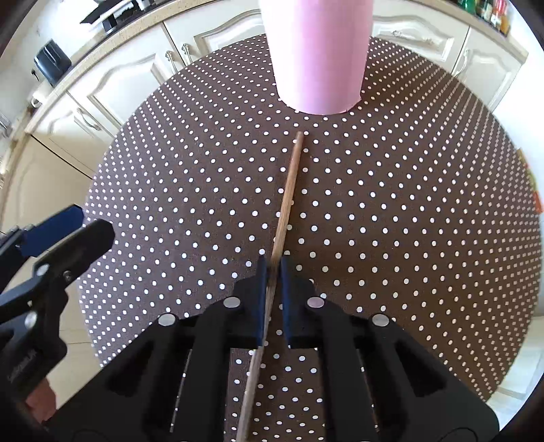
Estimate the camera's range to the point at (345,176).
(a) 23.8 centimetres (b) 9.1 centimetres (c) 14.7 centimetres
c
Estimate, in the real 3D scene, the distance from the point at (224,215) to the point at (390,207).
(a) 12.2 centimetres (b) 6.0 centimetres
a
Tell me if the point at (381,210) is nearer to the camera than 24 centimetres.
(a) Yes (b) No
a
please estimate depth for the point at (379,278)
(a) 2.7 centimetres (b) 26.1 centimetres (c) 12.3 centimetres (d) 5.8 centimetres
c
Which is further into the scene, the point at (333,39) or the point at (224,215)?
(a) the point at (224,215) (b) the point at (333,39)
a
